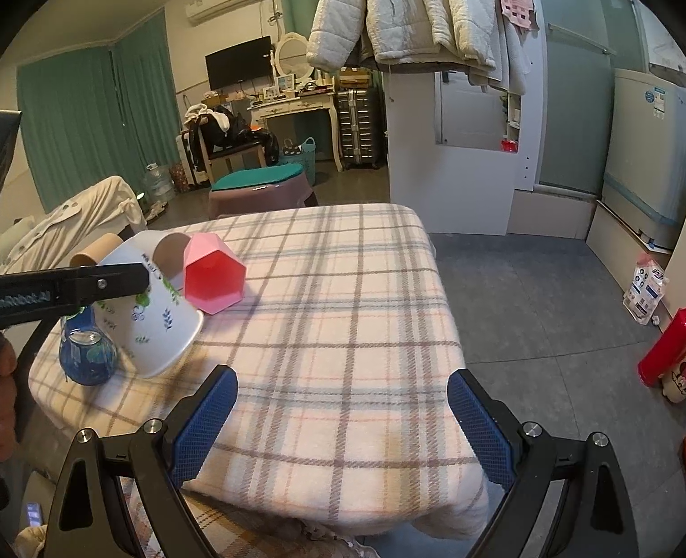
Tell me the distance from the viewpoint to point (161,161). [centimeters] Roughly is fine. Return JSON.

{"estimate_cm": 280}

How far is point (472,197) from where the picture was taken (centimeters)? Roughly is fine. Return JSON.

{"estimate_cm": 117}

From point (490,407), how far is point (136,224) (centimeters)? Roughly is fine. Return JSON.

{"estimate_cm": 202}

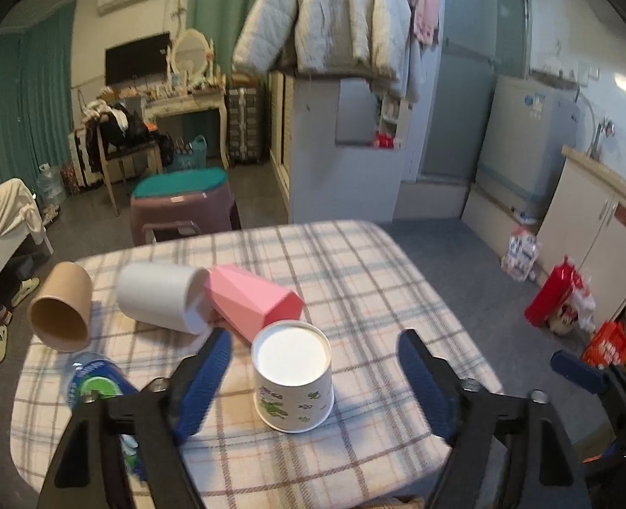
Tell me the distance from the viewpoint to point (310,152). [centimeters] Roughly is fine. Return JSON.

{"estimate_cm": 117}

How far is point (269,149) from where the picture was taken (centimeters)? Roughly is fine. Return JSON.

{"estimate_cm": 231}

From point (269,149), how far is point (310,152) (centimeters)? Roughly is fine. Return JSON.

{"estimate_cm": 131}

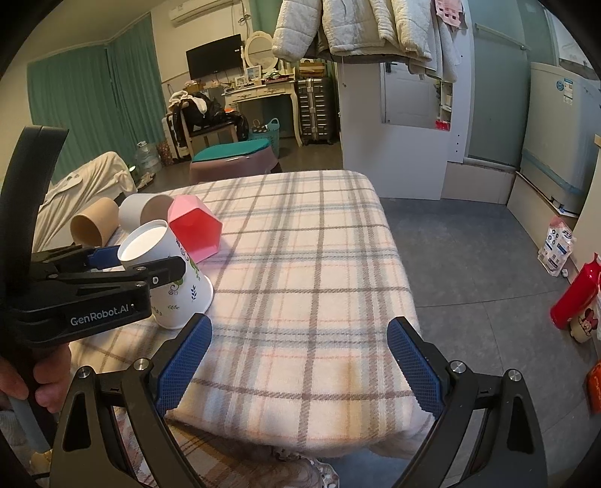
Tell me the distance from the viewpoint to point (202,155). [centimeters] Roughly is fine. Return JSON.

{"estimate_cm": 79}

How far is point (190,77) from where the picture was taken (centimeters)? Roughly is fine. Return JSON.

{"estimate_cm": 201}

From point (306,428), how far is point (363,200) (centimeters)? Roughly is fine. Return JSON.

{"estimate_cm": 28}

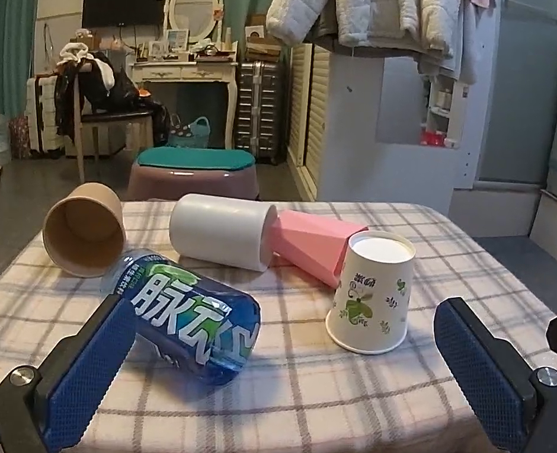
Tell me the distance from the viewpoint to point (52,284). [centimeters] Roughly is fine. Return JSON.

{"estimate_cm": 32}

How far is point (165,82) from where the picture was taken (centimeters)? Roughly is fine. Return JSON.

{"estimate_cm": 242}

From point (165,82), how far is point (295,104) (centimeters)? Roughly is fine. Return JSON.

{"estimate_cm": 98}

